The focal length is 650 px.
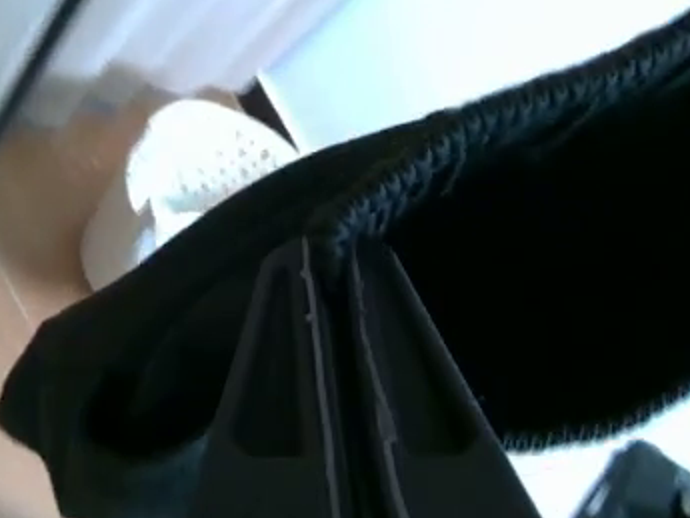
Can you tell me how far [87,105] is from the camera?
134.3cm

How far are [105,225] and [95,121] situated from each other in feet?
1.266

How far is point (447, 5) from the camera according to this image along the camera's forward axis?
4.659 feet

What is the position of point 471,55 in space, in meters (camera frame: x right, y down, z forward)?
(0.263, -0.433, 1.434)

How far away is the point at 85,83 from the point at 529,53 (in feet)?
2.886

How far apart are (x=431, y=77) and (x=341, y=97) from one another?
225 millimetres

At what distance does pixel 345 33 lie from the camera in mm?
1528

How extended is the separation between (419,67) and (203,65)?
0.478 metres

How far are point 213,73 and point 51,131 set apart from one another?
397 mm

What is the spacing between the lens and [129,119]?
146.5 centimetres

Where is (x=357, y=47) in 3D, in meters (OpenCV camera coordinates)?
(0.024, -0.487, 1.527)

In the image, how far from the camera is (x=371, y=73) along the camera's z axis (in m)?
1.535

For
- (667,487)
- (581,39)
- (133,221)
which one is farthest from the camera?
(581,39)

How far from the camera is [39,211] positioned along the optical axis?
3.924 feet

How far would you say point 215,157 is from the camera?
1.255 meters

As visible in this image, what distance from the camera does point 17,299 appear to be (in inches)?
42.70

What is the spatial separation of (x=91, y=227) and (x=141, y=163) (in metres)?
0.182

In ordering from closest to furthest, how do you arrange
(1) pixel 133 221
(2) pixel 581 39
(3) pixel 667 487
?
(3) pixel 667 487 → (1) pixel 133 221 → (2) pixel 581 39

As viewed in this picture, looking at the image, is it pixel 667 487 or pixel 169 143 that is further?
pixel 169 143

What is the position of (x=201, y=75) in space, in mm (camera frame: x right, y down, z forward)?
(-328, -417, 1467)

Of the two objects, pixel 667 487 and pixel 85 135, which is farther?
pixel 85 135

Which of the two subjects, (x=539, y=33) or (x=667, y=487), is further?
(x=539, y=33)

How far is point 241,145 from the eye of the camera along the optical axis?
1253mm
